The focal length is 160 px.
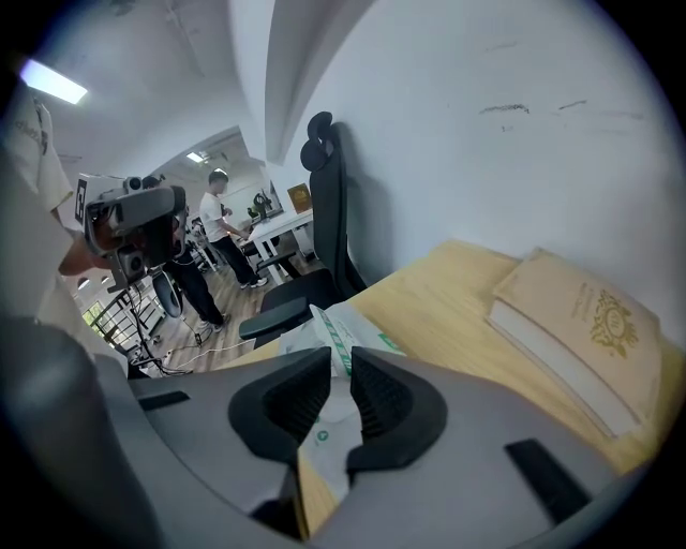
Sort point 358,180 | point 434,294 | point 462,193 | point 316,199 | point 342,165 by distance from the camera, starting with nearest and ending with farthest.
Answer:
point 434,294 < point 462,193 < point 342,165 < point 358,180 < point 316,199

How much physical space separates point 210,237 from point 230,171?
3616 millimetres

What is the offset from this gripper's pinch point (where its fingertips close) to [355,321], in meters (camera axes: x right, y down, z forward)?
(0.024, 0.011, 0.092)

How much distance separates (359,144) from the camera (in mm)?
456

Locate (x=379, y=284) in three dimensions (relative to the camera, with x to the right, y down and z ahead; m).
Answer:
(0.072, 0.026, 0.301)

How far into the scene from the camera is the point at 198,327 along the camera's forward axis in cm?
173.6

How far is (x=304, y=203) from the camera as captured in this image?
129.4 cm

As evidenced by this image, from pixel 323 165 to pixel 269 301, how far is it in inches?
30.01

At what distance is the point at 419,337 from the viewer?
0.19 m

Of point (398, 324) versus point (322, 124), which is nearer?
point (398, 324)

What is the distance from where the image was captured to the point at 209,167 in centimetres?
327.8

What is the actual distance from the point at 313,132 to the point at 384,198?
31.1 cm

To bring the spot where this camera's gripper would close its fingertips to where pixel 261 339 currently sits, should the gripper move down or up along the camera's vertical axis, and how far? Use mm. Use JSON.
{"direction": "down", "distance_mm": 242}

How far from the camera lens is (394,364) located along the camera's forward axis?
0.267 ft

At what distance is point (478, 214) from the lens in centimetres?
25.4

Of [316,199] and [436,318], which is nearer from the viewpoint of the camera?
[436,318]

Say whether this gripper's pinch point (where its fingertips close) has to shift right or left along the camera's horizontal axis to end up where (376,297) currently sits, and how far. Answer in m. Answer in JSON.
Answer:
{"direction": "right", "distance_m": 0.067}

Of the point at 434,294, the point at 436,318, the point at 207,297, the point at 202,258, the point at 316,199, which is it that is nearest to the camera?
the point at 436,318

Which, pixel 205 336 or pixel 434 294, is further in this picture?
pixel 205 336

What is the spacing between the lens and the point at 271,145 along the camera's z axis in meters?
1.26

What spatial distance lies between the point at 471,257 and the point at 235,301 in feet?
8.34

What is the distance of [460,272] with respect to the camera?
24.9cm

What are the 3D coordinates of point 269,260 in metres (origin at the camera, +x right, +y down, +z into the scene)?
(-0.453, -0.067, 0.961)

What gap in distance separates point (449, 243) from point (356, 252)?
0.66 meters

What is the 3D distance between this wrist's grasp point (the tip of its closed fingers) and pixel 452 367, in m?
0.14

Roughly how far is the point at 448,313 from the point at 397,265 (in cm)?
43.8

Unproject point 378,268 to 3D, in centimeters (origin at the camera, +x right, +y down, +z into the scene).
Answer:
(18.2, -1.1, 78.8)
